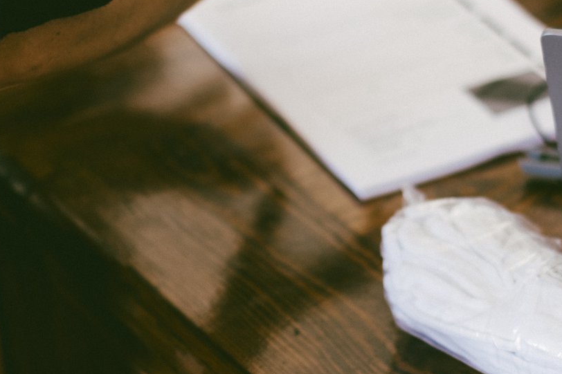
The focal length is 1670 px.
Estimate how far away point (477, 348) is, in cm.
90.7
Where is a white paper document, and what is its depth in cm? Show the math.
Location: (385, 65)
Endpoints: (180, 23), (549, 106)
Span in the image = sqrt((549 - 180)^2 + (106 - 23)^2) = 378 px
Actual span ≈ 26.2 cm
Depth = focal length * actual span / span in the image = 1670 * 26.2 / 378 = 115.8 cm
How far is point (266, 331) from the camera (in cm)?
95.9
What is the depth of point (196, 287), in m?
0.986
